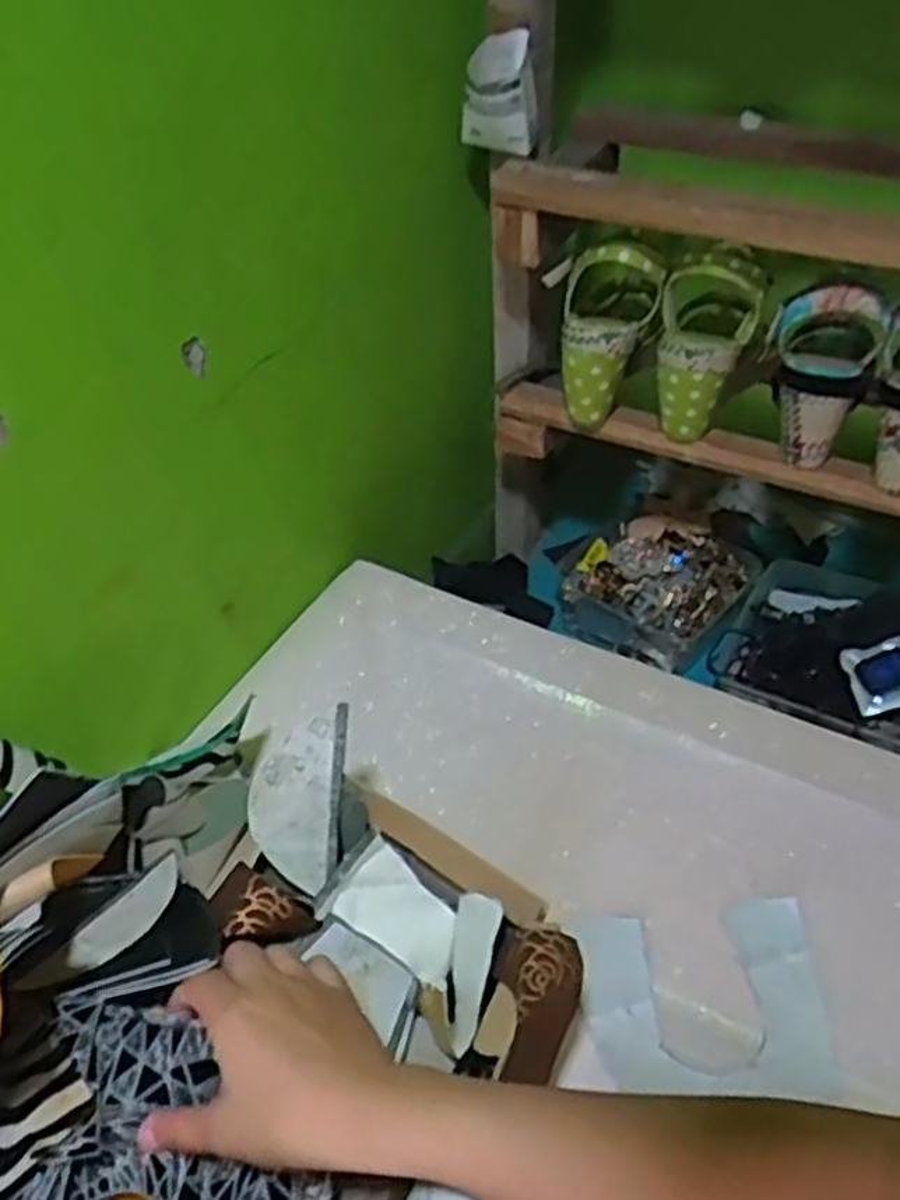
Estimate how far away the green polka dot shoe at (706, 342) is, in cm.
76.6
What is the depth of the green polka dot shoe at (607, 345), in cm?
79.8
